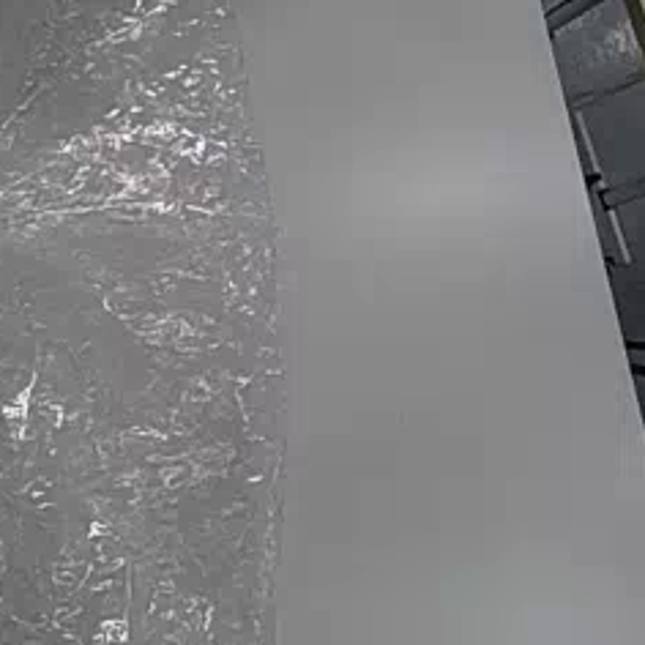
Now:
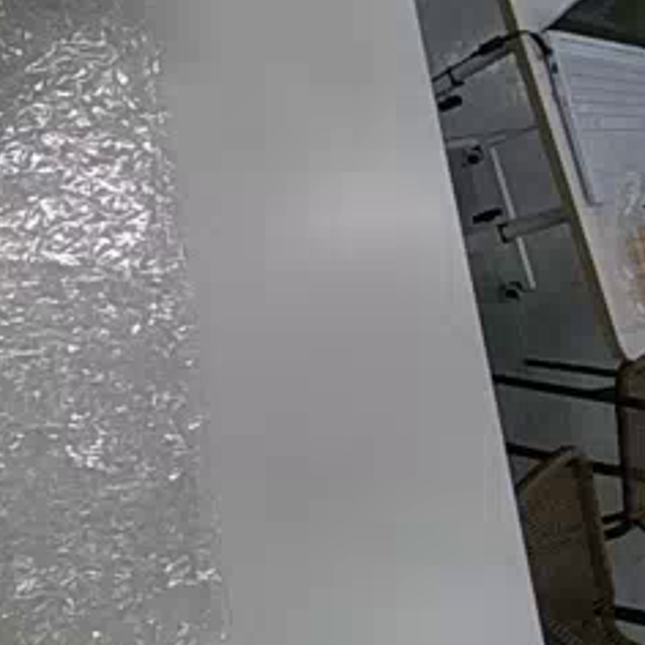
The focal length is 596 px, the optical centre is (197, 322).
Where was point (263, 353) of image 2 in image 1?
[362, 334]
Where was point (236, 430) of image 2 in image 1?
[334, 425]
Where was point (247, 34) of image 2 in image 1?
out of view
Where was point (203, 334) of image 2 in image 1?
[292, 312]
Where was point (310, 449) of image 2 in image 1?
[420, 447]
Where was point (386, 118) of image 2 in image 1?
[493, 56]
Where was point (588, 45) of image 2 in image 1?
out of view
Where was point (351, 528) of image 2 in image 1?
[471, 540]
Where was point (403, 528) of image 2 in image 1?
[531, 539]
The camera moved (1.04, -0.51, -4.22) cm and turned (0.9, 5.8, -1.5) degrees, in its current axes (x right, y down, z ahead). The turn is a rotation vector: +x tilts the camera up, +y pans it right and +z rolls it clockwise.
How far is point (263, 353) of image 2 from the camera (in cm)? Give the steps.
Match in image 1: (362, 334)
Lens distortion: small
Without the rotation = (362, 334) rotated by (-0.9, -5.8, 1.5) degrees = (298, 346)
Parallax in x = 298 − 263 = 35 px
Pixels from centre = 298 − 197 = 101 px
Depth = (focal length × move right − pixels from centre × move ahead) / parallax = (596 × 1.04 − 101 × (-4.22)) / 35 = (619.84 − (-426.22)) / 35 = 1046.06 / 35 = 29.9 cm
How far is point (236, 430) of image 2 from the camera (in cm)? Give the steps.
Match in image 1: (334, 425)
Lens distortion: small
Without the rotation = (334, 425) rotated by (-0.9, -5.8, 1.5) degrees = (269, 435)
Parallax in x = 269 − 236 = 33 px
Pixels from centre = 269 − 197 = 72 px
Depth = (focal length × move right − pixels from centre × move ahead) / parallax = (596 × 1.04 − 72 × (-4.22)) / 33 = (619.84 − (-303.84)) / 33 = 923.68 / 33 = 28.0 cm
